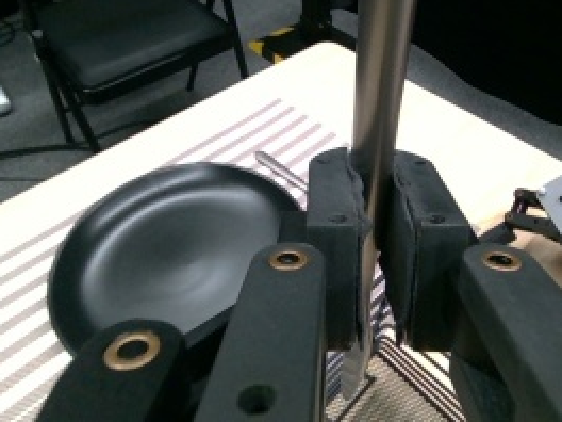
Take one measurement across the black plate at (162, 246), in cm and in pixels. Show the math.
Actual size ≈ 20.6 cm
Edges: (51, 315), (284, 191)
Apparent size = √((284 - 51)² + (315 - 191)²) = 264 px
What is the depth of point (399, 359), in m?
0.35
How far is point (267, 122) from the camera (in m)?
0.54
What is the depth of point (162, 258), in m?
0.40
